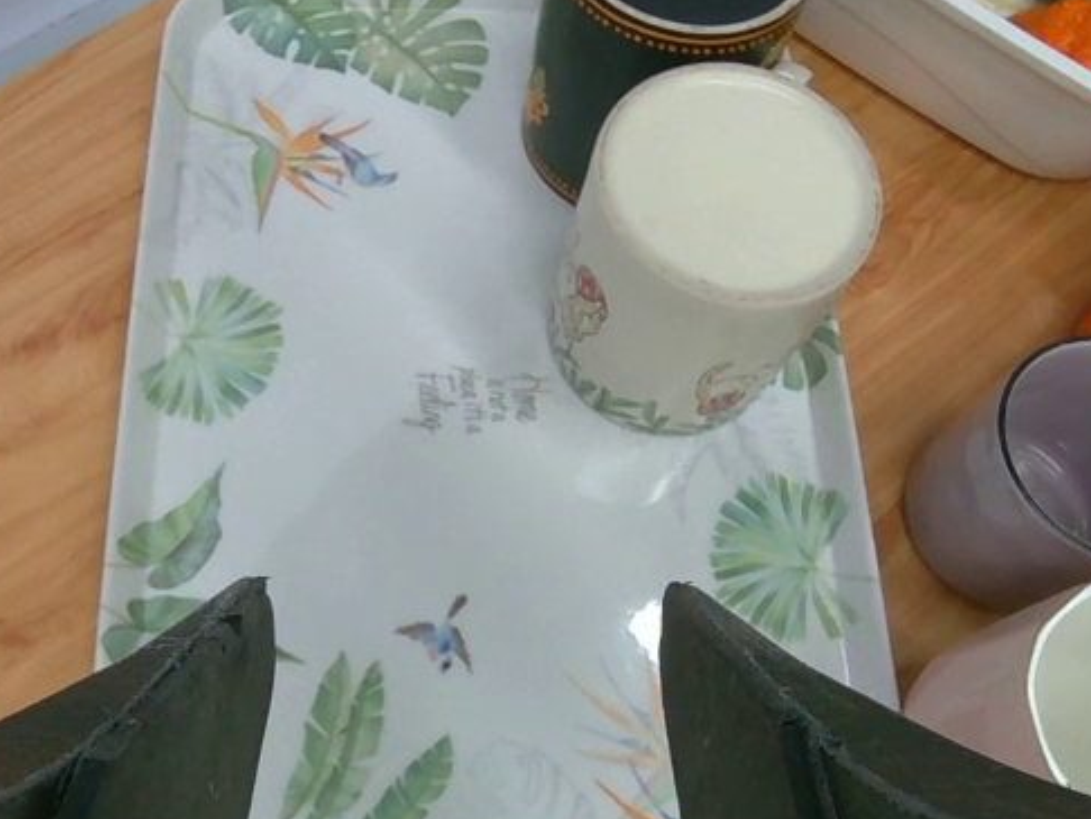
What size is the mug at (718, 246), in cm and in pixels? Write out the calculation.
True size ≈ 14.2 cm
Edge pixels: (664, 431), (771, 70)
Apparent size = √((771 − 664)² + (431 − 70)²) = 377 px
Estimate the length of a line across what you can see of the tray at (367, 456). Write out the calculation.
True size ≈ 31.3 cm
Edge pixels: (117, 455), (858, 455)
Apparent size = 858 − 117 = 741 px
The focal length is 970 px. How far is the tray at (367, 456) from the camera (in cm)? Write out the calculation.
Distance from the camera = focal length × true size ÷ apparent size = 970 × 31.3 ÷ 741 = 41.0 cm
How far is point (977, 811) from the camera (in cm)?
7.0
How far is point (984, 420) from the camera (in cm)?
35.6
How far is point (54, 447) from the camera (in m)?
0.411
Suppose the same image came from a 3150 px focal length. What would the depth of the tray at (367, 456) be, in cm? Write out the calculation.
Distance from the camera = focal length × true size ÷ apparent size = 3150 × 31.3 ÷ 741 = 133.1 cm
